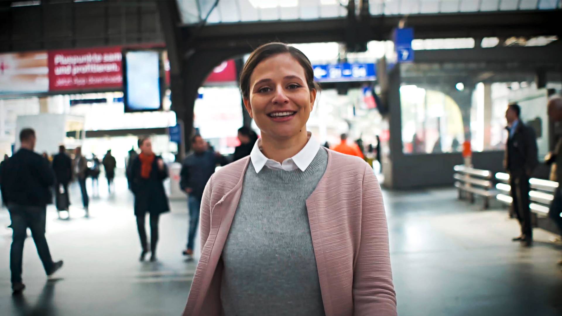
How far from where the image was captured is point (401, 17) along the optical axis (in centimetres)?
1518

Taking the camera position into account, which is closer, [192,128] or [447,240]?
[447,240]

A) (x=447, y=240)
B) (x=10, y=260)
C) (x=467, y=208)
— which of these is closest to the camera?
(x=10, y=260)

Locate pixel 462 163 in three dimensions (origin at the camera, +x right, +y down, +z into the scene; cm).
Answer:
(562, 17, 1532)

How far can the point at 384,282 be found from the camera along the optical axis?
59.7 inches

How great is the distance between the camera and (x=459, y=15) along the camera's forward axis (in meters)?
15.5

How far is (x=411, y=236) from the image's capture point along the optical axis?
7.50m

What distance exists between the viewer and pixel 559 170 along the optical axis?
214 inches

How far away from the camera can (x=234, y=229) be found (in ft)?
5.18

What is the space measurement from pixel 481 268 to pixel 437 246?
1.31 metres

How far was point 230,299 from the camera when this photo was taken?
1.58 meters

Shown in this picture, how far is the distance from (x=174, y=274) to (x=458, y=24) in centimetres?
1303

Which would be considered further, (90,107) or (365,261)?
(90,107)

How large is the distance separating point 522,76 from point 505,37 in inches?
77.3

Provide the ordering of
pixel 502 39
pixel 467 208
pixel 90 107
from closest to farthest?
pixel 467 208 → pixel 502 39 → pixel 90 107

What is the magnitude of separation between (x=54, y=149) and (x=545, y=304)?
962 inches

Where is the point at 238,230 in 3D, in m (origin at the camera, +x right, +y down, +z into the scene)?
(-0.13, 0.23, 1.57)

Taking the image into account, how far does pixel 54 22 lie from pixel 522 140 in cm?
1759

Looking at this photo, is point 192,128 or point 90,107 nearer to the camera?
point 192,128

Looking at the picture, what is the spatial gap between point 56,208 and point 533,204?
10823 millimetres

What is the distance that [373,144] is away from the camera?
132ft

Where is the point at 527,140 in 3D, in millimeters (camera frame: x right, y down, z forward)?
(3333, -231, 6676)

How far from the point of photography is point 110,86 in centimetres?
1903
